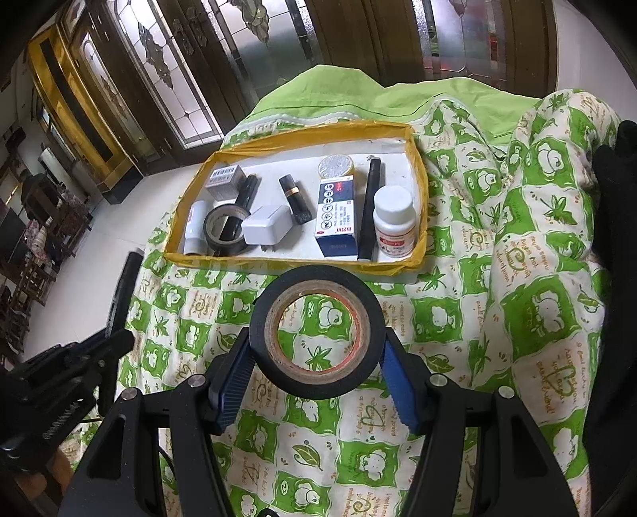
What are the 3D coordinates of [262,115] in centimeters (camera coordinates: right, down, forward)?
(-9.1, -24.9, 33.8)

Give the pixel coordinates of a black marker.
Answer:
[370,211]

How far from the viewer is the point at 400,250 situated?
0.203 m

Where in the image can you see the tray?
(295,261)

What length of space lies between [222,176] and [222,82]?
4.025ft

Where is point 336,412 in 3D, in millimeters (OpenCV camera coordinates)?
(14, 106, 157)

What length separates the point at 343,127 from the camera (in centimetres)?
26.9

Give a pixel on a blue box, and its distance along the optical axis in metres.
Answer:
[337,217], 0.212 metres

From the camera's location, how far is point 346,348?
0.182 meters

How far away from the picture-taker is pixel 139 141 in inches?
64.16

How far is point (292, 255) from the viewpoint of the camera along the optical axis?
248mm

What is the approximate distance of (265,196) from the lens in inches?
12.02

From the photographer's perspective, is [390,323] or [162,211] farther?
[162,211]

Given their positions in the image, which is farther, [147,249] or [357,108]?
[357,108]

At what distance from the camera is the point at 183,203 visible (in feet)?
0.962

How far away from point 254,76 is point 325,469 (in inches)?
56.38

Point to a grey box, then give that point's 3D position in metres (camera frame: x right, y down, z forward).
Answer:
(227, 181), at (-0.119, -0.113, 0.292)

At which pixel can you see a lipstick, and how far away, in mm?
(297, 199), 262 mm

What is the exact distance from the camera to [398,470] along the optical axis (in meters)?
0.123

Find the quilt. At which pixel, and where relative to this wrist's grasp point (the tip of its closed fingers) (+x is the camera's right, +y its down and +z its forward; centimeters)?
(478, 318), offset (12.7, 0.5, 3.3)

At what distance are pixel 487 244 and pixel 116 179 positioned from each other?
3011 millimetres

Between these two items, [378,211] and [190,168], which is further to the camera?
[190,168]

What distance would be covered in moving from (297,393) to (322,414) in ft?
0.280
